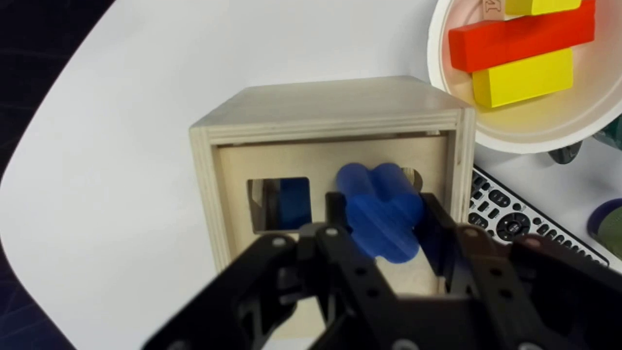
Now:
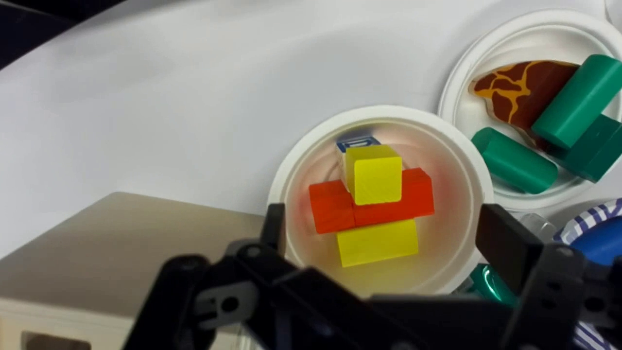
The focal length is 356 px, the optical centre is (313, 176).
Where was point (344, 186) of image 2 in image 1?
[499, 18]
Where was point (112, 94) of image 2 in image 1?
out of view
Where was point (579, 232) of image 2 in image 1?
out of view
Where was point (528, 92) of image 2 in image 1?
out of view
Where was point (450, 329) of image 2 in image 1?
on the gripper
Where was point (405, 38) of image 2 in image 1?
out of view
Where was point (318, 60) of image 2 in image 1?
out of view
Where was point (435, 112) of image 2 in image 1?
out of view
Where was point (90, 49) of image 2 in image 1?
out of view
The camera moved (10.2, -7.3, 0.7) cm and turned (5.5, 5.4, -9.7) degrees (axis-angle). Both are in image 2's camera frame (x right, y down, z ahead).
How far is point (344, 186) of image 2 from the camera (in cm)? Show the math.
Match in image 1: (499, 18)
Lens distortion: small
Without the rotation = (499, 18) rotated by (-5.5, -5.4, 9.7) degrees = (472, 91)
Disparity in x = 472 − 344 = 128 px
Pixels from centre = 472 − 313 = 159 px
Depth = (focal length × move right − pixels from centre × move ahead) / disparity = (356 × 10.2 − 159 × 0.7) / 128 = (3631.2 − 111.3) / 128 = 3519.9 / 128 = 27.5 cm
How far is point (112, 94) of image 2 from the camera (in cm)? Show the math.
Match in image 1: out of view, so can't triangulate
Depth ≈ 27.6 cm
